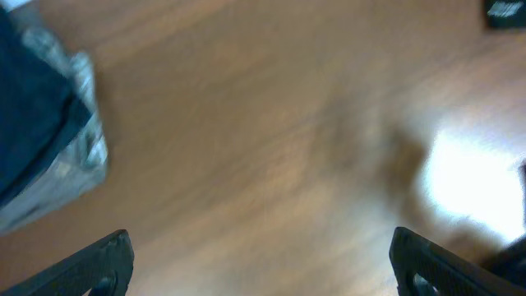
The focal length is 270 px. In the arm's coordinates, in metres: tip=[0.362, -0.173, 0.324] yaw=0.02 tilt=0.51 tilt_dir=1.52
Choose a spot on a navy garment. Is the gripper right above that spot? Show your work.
Navy garment: pixel (44, 114)
Going straight down, the gripper lands at: (254, 179)
Gap right in the picture ≈ -0.286 m
Gap up in the picture ≈ 0.089 m
Picture right, in the arm's axes = (cos(yaw), sin(yaw)) = (cos(0.02), sin(0.02)) = (1.000, 0.020)
Picture up, in the arm's axes = (-sin(yaw), cos(yaw)) = (-0.020, 1.000)
Move = gap right × picture right + gap up × picture up = -0.286 × (1.000, 0.020) + 0.089 × (-0.020, 1.000) = (-0.288, 0.083) m
Goal = tip + move = (0.362, -0.173) + (-0.288, 0.083) = (0.074, -0.090) m
Length of the move = √((-0.288)² + 0.083²) = 0.300 m
Lined up (within 0.02 m)? 0.300 ≥ 0.02, so no
